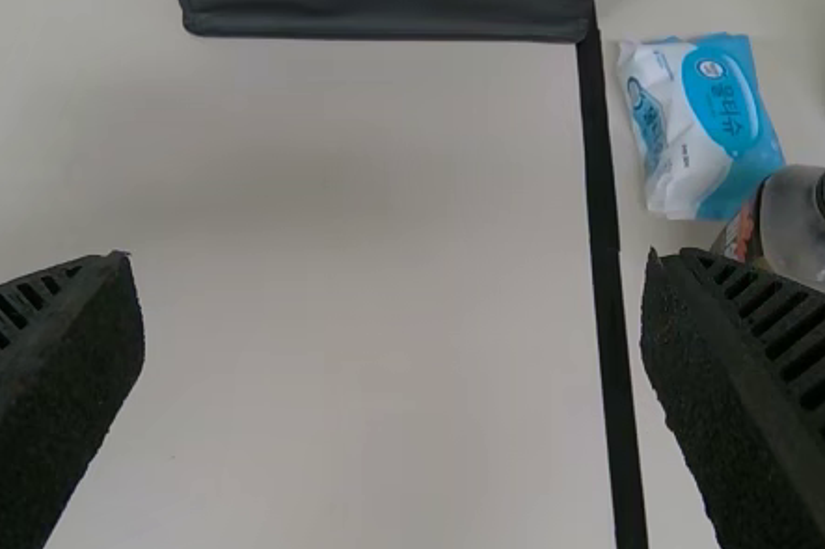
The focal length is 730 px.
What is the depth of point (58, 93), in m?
0.512
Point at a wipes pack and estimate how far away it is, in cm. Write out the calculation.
Position in the image: (706, 136)
Opposite edges: (636, 139), (764, 111)
Apparent size = √((764 − 636)² + (139 − 111)²) = 131 px
Actual size ≈ 8.1 cm
Distance = focal length × actual size / apparent size = 730 × 8.1 / 131 = 45.1 cm
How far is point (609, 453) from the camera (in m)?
0.417
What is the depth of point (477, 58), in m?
0.533
